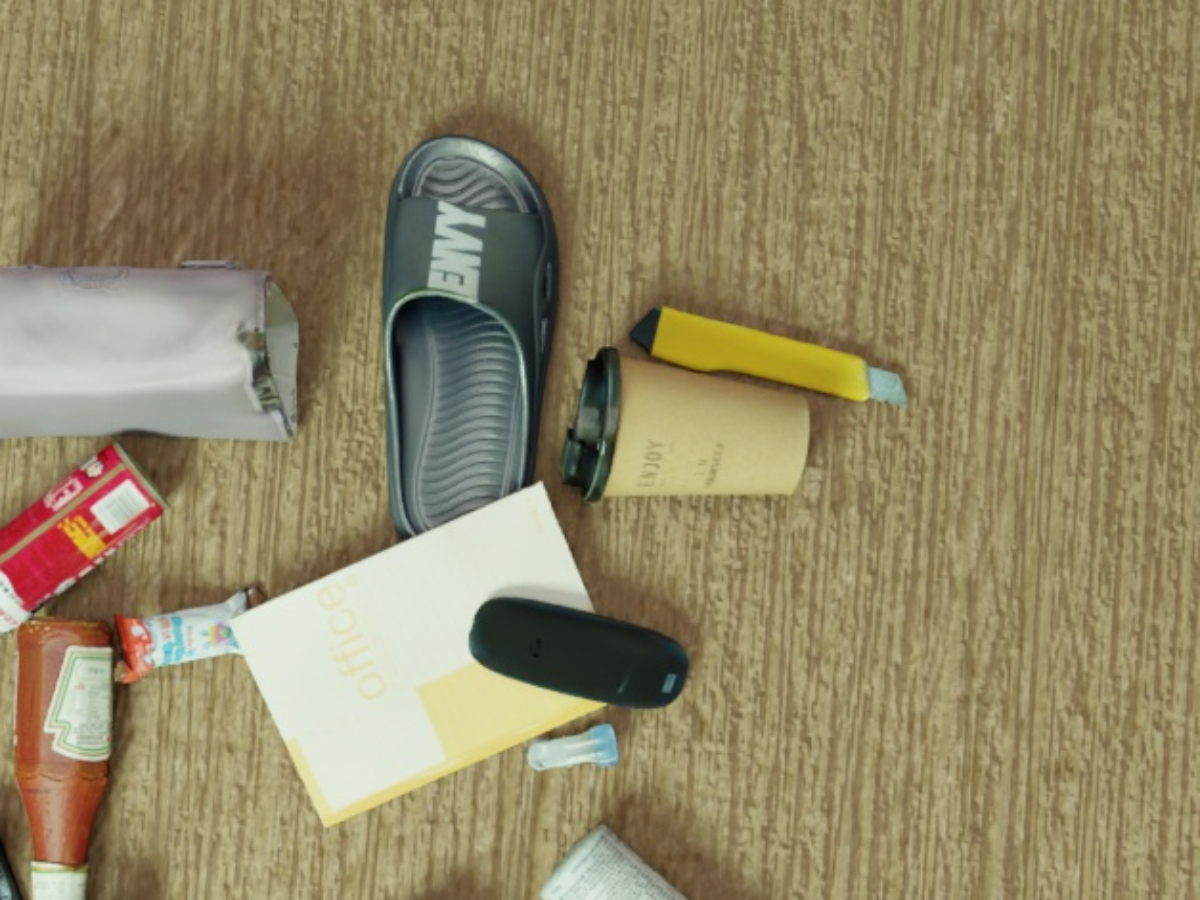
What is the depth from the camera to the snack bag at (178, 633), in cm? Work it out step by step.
Edge pixels: (115, 630), (261, 597)
Physical size parallel to the image plane ≈ 9.1 cm
Size in the image = √((261 - 115)² + (630 - 597)²) = 150 px
Focal length ≈ 1760 px
Distance from the camera = focal length × physical size / size in the image = 1760 × 9.1 / 150 = 106.8 cm
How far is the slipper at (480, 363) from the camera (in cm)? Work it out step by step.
Edge pixels: (465, 136), (465, 514)
Physical size parallel to the image plane ≈ 22.8 cm
Size in the image = 514 - 136 = 378 px
Distance from the camera = focal length × physical size / size in the image = 1760 × 22.8 / 378 = 106.2 cm
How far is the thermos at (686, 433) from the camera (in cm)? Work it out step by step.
Edge pixels: (574, 417), (802, 474)
Physical size parallel to the image plane ≈ 14.1 cm
Size in the image = √((802 - 574)² + (474 - 417)²) = 235 px
Distance from the camera = focal length × physical size / size in the image = 1760 × 14.1 / 235 = 105.6 cm
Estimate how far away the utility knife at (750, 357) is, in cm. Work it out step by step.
Edge pixels: (632, 327), (906, 396)
Physical size parallel to the image plane ≈ 17.4 cm
Size in the image = √((906 - 632)² + (396 - 327)²) = 283 px
Distance from the camera = focal length × physical size / size in the image = 1760 × 17.4 / 283 = 108.2 cm
